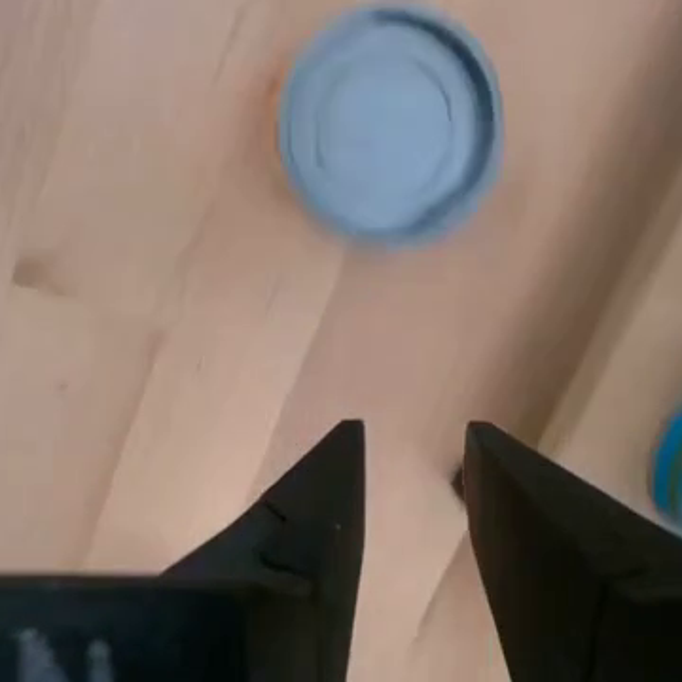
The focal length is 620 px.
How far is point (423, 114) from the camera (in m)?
0.171
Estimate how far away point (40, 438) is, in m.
0.201
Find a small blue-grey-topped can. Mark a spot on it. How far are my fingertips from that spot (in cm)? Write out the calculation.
Where the fingertips would meet: at (414, 445), depth ≈ 10.9 cm
Small blue-grey-topped can: at (391, 122), depth ≈ 17.0 cm
Forward = object depth - fingertip depth = 17.0 - 10.9 = 6.1 cm
Right of the fingertips ≈ -0.1 cm
Down from the fingertips ≈ -7.8 cm
Straight-line distance = √(forward² + right² + down²) = √(6.1² + (-0.1)² + (-7.8)²) = 9.9 cm
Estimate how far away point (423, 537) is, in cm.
25.3
